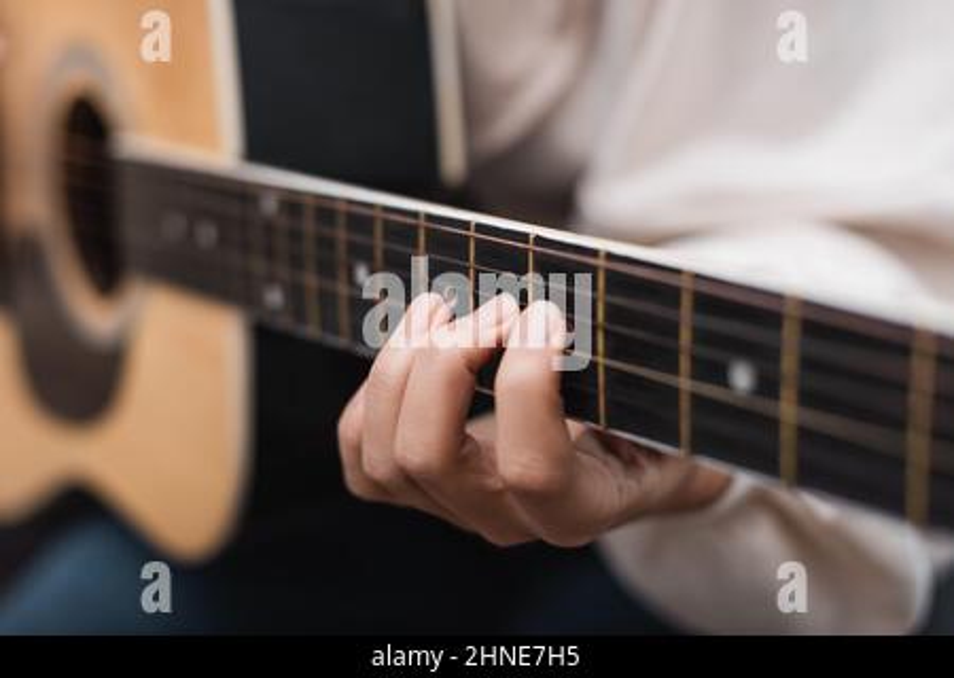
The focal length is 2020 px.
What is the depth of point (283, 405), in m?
0.900
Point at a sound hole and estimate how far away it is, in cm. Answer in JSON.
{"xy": [92, 195], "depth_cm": 97.8}
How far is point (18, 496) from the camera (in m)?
1.161
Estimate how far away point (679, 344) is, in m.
0.654
